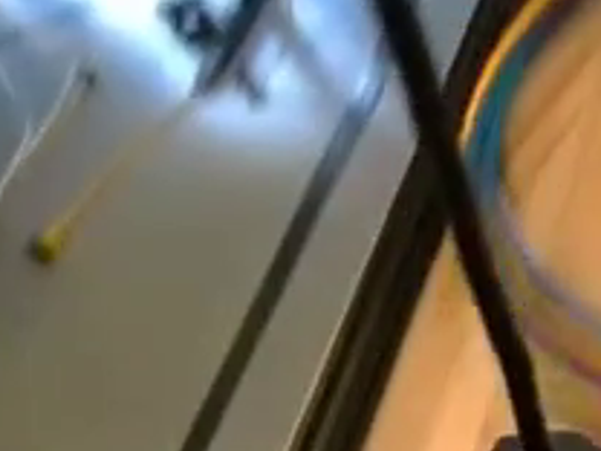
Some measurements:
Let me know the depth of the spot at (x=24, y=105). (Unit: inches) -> 143.7 in
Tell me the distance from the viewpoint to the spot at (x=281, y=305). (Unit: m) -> 1.940 m
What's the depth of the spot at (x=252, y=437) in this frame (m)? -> 1.718 m
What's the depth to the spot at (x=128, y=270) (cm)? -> 240.0 cm
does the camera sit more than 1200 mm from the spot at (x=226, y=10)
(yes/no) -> Yes
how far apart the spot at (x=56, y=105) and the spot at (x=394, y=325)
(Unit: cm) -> 321.0 cm
